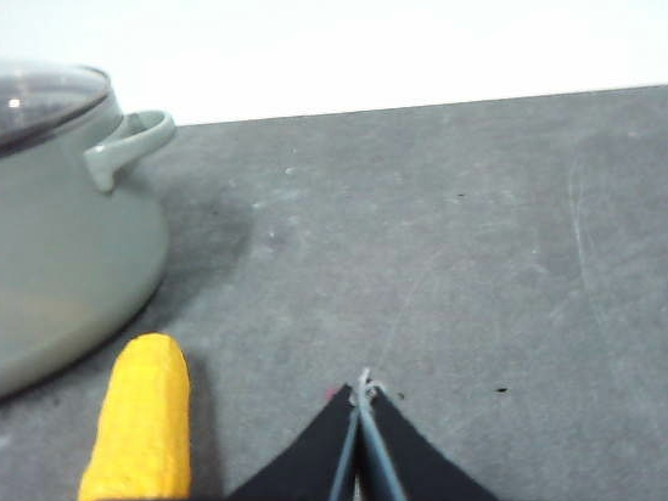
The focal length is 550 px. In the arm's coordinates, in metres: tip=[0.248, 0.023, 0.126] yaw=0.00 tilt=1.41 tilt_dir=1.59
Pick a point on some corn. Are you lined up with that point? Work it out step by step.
Corn: pixel (145, 420)
Spot straight below the gripper: below the picture
Offset right in the picture ~ -0.105 m
Offset up in the picture ~ 0.080 m
Picture right, in the arm's axes = (cos(yaw), sin(yaw)) = (cos(0.00), sin(0.00)) = (1.000, 0.000)
Picture up, in the arm's axes = (-sin(yaw), cos(yaw)) = (0.000, 1.000)
Move = offset right * picture right + offset up * picture up = -0.105 * (1.000, 0.000) + 0.080 * (0.000, 1.000) = (-0.105, 0.080) m
Target = tip + move = (0.248, 0.023) + (-0.105, 0.080) = (0.143, 0.103) m
Distance to move = sqrt((-0.105)**2 + 0.080**2) = 0.132 m
Lined up (within 0.02 m)? 0.132 >= 0.02, so no
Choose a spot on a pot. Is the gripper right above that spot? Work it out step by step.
Pot: pixel (51, 242)
Spot straight below the gripper: below the picture
Offset right in the picture ~ -0.166 m
Offset up in the picture ~ 0.159 m
Picture right, in the arm's axes = (cos(yaw), sin(yaw)) = (cos(0.00), sin(0.00)) = (1.000, 0.000)
Picture up, in the arm's axes = (-sin(yaw), cos(yaw)) = (0.000, 1.000)
Move = offset right * picture right + offset up * picture up = -0.166 * (1.000, 0.000) + 0.159 * (0.000, 1.000) = (-0.166, 0.159) m
Target = tip + move = (0.248, 0.023) + (-0.166, 0.159) = (0.082, 0.182) m
Distance to move = sqrt((-0.166)**2 + 0.159**2) = 0.230 m
Lined up (within 0.02 m)? 0.230 >= 0.02, so no
